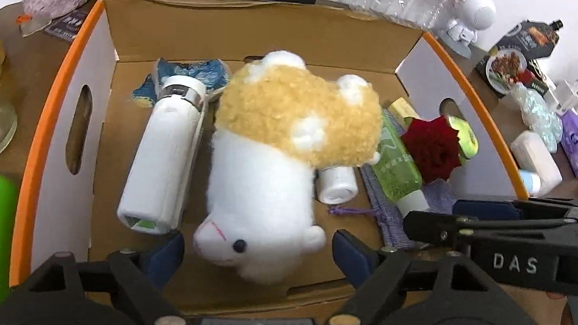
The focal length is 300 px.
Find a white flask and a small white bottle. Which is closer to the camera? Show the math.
White flask: at (161, 154), depth ~ 14.6 cm
Small white bottle: at (337, 184), depth ~ 18.6 cm
Depths: 14.6 < 18.6
Closer: white flask
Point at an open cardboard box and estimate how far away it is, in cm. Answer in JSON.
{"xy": [61, 134], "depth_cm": 14.1}
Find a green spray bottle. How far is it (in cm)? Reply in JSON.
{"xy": [397, 162], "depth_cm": 20.5}
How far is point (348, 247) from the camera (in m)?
0.12
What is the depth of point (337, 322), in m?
0.06
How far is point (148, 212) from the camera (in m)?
0.13
